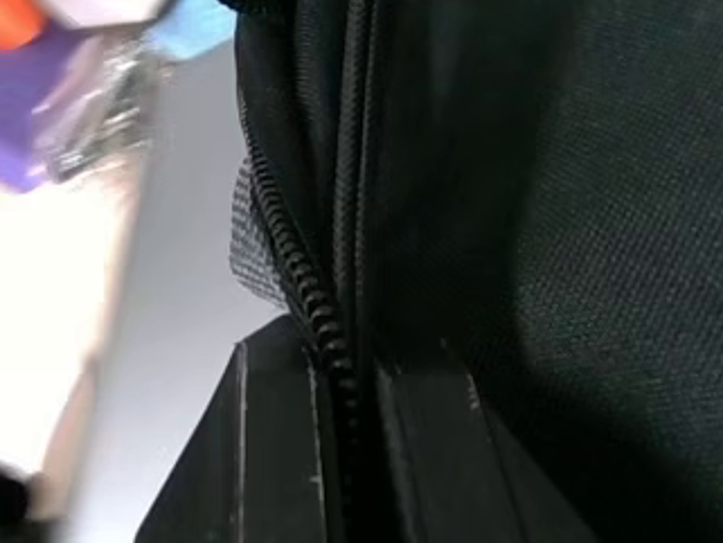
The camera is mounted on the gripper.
Ranking point (x=138, y=165) and point (x=557, y=136) by depth, the farther comes out as point (x=138, y=165).
The depth of point (x=334, y=377) is 3.1 in.
In this image, the depth of point (x=280, y=3) is roughly 4.4 in.
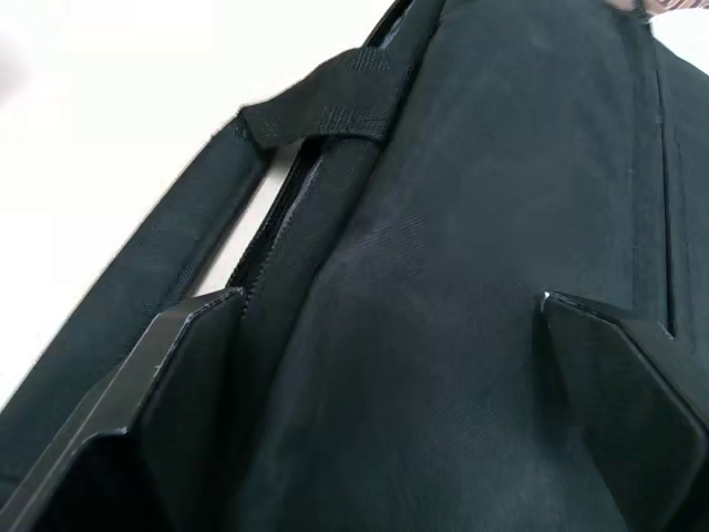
Ranking point (x=311, y=464) and point (x=515, y=139) by depth, the farther comes out as point (x=515, y=139).
The depth of point (x=377, y=398) is 3.6 in.
In this image, the depth of point (x=502, y=258) is roughly 4.4 in.
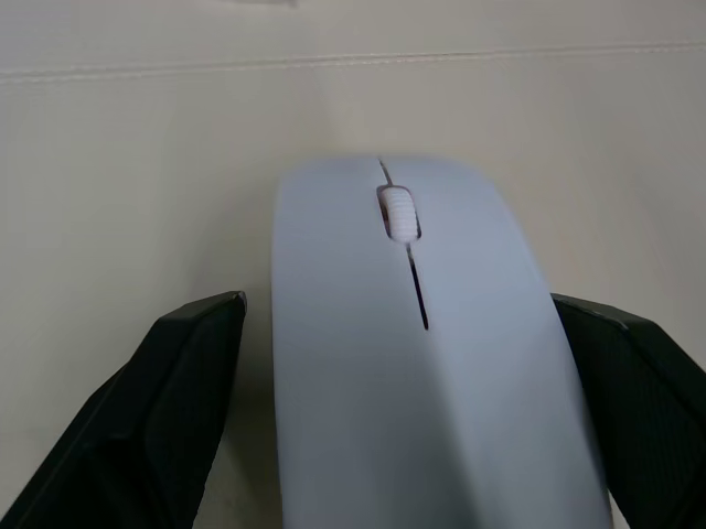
The depth of point (x=394, y=195) is 3.8 in.
In this image, the depth of point (x=297, y=258) is roughly 3.5 in.
